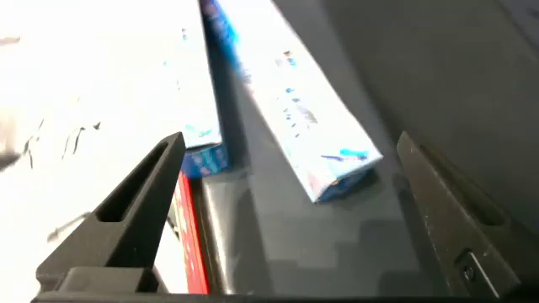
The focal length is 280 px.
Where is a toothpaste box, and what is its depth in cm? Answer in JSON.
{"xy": [330, 151], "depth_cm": 15.5}
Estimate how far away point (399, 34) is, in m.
0.233
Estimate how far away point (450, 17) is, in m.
0.239
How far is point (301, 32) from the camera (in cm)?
24.1
